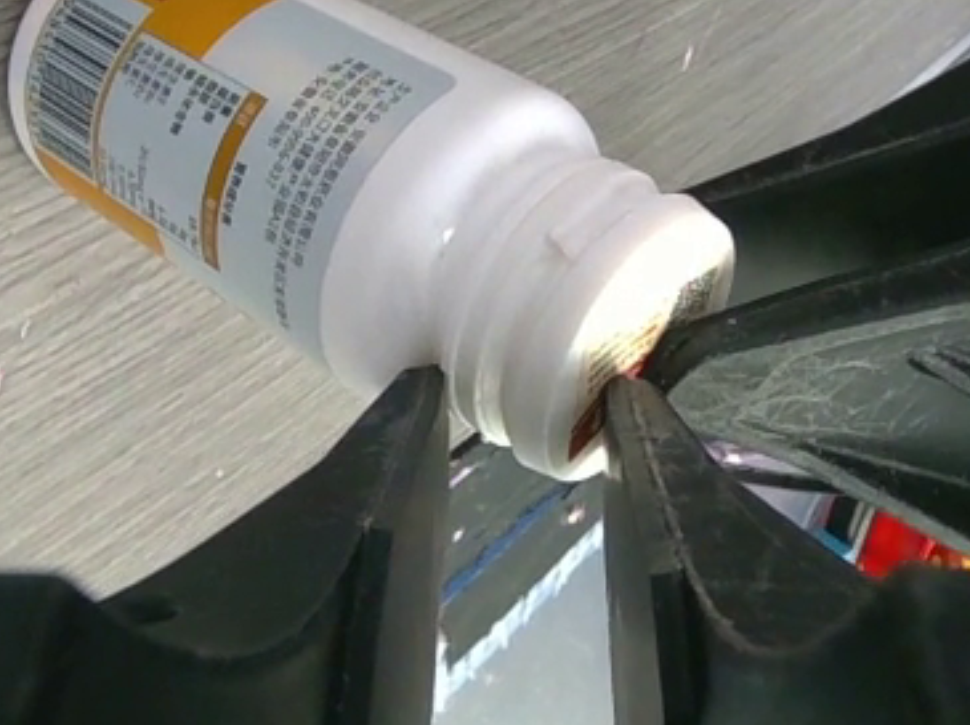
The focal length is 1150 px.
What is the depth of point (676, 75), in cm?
36.8
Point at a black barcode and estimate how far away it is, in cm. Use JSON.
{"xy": [86, 35], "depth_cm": 16.6}
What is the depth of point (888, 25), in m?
0.528
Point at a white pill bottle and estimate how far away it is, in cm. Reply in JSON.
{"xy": [360, 176], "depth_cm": 14.1}
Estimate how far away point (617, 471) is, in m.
0.115
